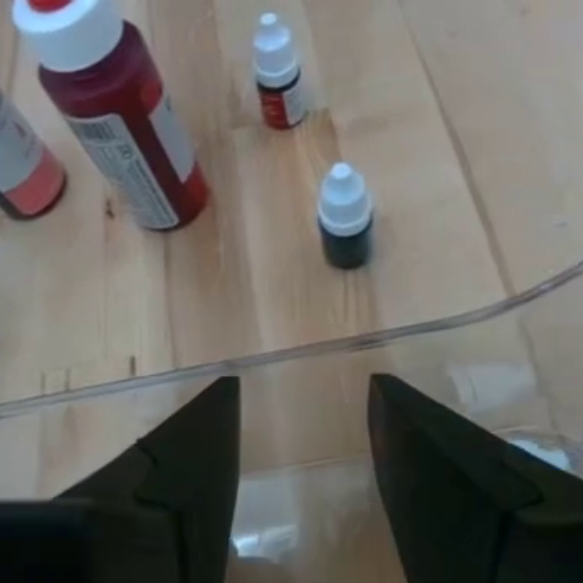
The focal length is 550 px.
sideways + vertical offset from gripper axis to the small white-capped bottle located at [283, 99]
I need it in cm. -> 0.1 centimeters left, then 6.0 centimeters up
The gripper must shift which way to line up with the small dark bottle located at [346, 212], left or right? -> right
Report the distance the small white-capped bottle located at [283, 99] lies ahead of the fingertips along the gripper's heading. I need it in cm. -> 14.5 centimeters
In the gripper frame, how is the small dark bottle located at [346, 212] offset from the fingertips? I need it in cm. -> 1.8 centimeters right, then 2.4 centimeters up, then 7.9 centimeters forward
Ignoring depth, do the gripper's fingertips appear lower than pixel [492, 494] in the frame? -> no
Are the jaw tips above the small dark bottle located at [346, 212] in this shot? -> no
